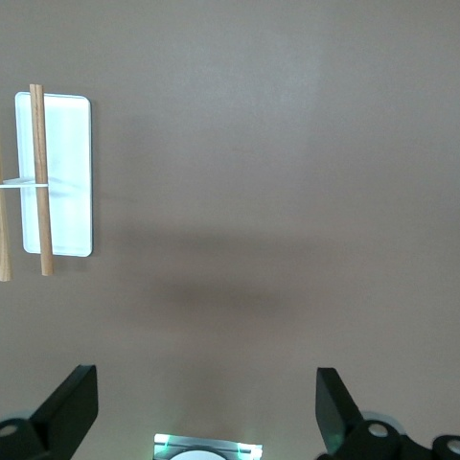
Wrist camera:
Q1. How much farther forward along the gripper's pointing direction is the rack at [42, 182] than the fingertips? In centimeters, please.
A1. 30.9 cm

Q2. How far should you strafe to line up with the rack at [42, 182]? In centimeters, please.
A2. 22.8 cm left

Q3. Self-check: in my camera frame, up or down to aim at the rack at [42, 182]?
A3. Up

